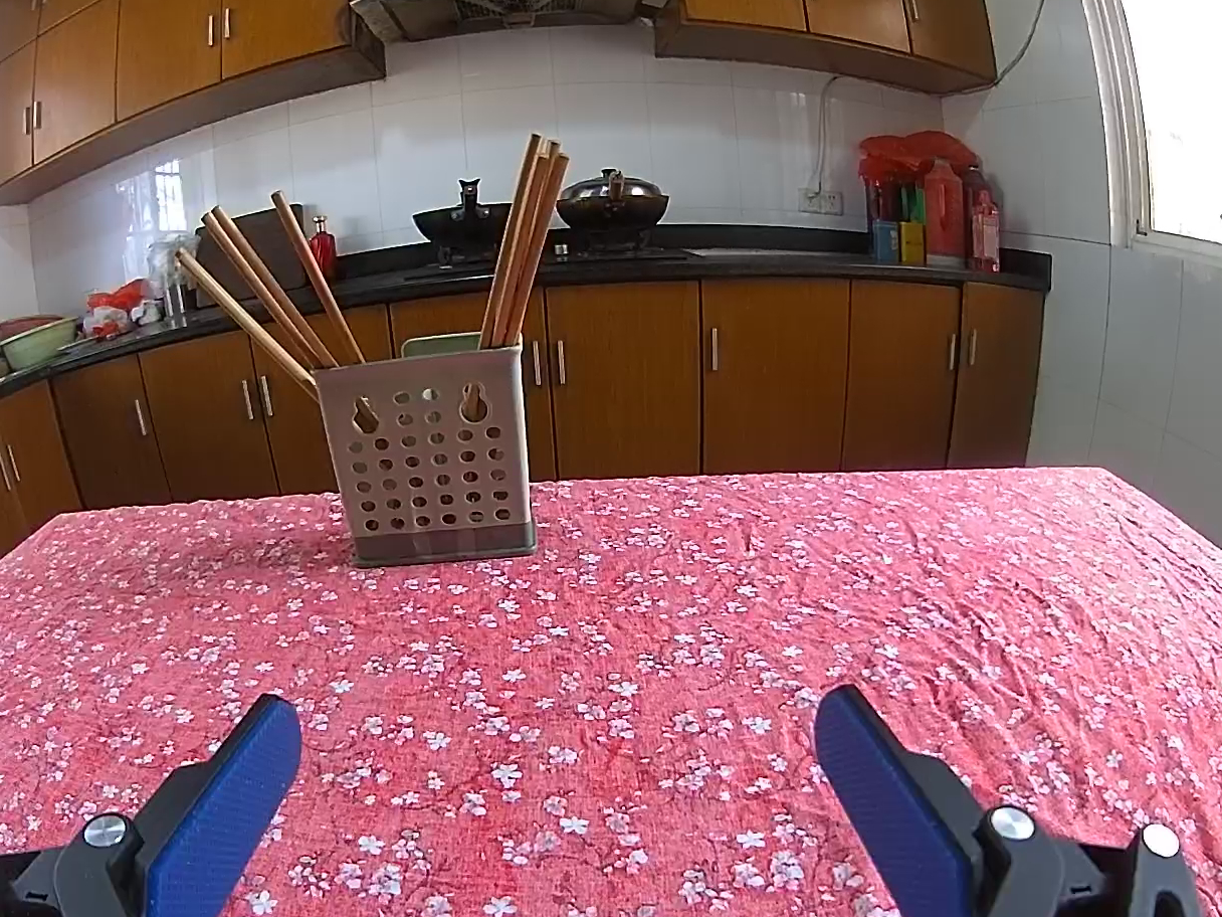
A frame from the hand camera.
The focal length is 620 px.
Grasp planning: width of the perforated utensil holder? A rough figure will do.
Answer: 125 millimeters
how far away is the cloth at pixel (558, 901) from the camera in this shot
A rough figure will do.
Answer: 186 millimeters
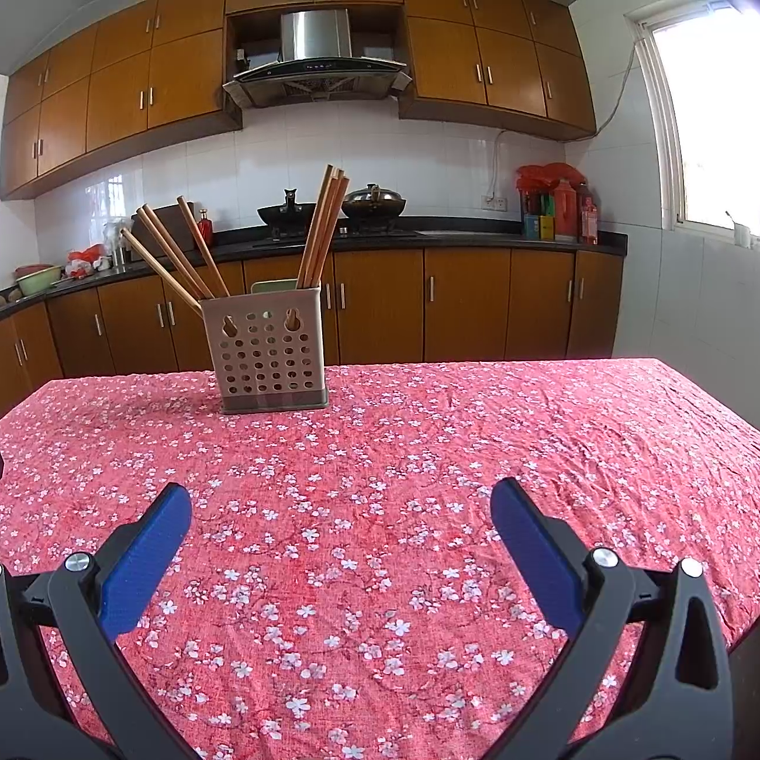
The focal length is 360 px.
how far away is the perforated utensil holder from the camera in this shot
A rough figure will do.
Answer: 377 millimeters
